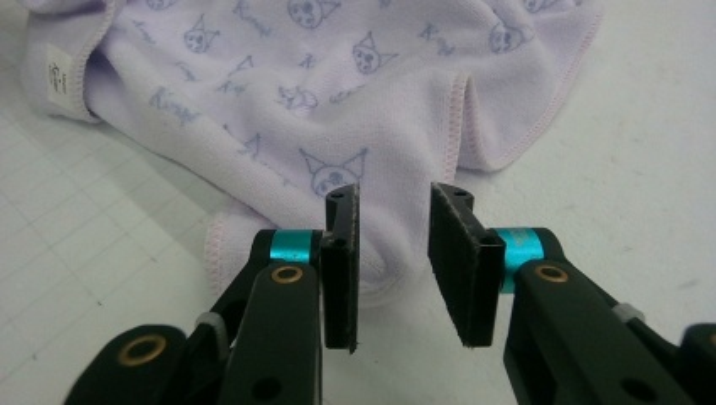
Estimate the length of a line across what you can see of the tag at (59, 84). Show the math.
Real span ~ 2.7 cm
Endpoints: (58, 49), (60, 105)
Apparent span = sqrt((60 - 58)**2 + (105 - 49)**2) = 56 px
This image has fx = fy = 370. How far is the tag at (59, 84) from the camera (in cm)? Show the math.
Distance = focal length * real span / apparent span = 370 * 2.7 / 56 = 17.8 cm
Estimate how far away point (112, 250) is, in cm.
15.0
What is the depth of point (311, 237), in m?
0.082
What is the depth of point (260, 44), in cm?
20.2
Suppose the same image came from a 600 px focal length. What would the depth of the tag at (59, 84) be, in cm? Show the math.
Distance = focal length * real span / apparent span = 600 * 2.7 / 56 = 28.9 cm
